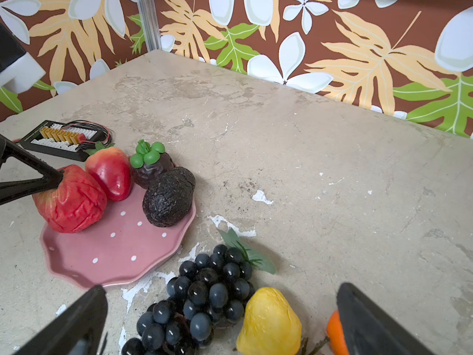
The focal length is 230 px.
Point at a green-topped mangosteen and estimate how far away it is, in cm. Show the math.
Location: (151, 161)
Opposite edges: (131, 173), (164, 147)
Size in pixels = √((164 − 131)² + (173 − 147)²) = 42 px
Physical size ≈ 5.5 cm
Depth = focal length × physical size / size in pixels = 230 × 5.5 / 42 = 30.1 cm
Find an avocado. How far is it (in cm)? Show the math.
Location: (169, 195)
Opposite edges: (148, 187), (190, 206)
Size in pixels = √((190 − 148)² + (206 − 187)²) = 46 px
Physical size ≈ 5.6 cm
Depth = focal length × physical size / size in pixels = 230 × 5.6 / 46 = 28.0 cm
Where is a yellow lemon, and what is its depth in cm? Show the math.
Location: (269, 336)
Opposite edges: (244, 318), (301, 333)
Size in pixels = √((301 − 244)² + (333 − 318)²) = 59 px
Physical size ≈ 4.8 cm
Depth = focal length × physical size / size in pixels = 230 × 4.8 / 59 = 18.7 cm
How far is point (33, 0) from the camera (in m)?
0.508
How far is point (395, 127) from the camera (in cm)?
44.9
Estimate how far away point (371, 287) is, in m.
0.257
